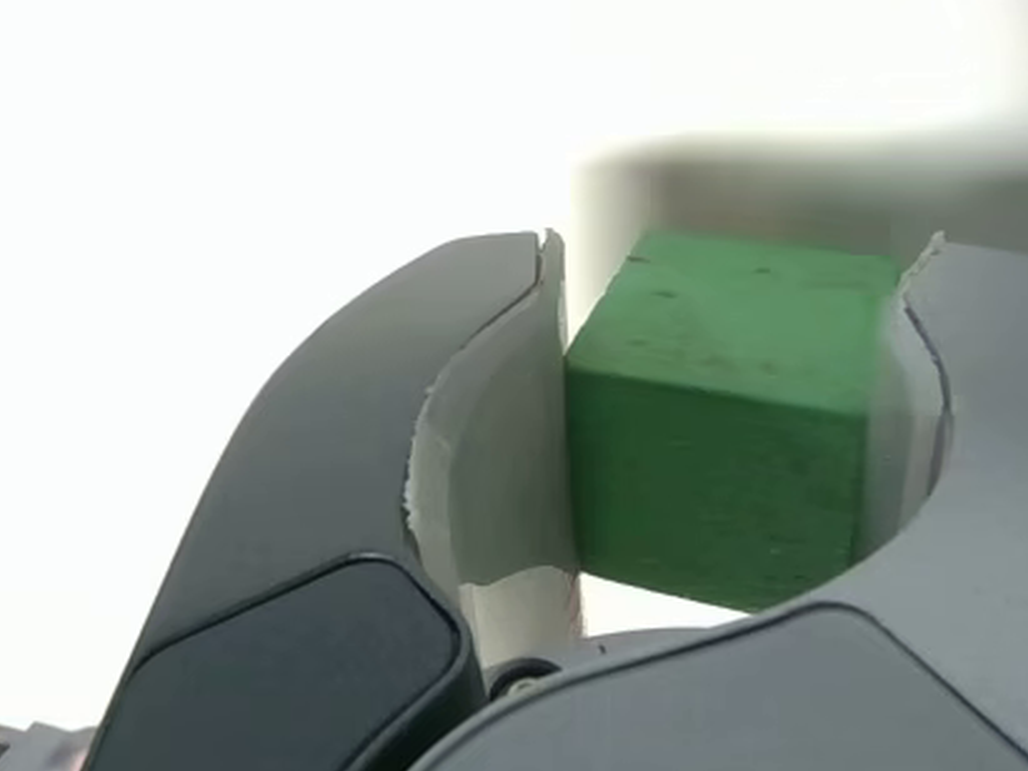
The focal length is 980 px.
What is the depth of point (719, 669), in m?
0.061
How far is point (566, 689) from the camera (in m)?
0.061
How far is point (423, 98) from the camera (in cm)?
16.6
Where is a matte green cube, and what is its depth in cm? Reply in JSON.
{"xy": [716, 479], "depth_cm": 11.4}
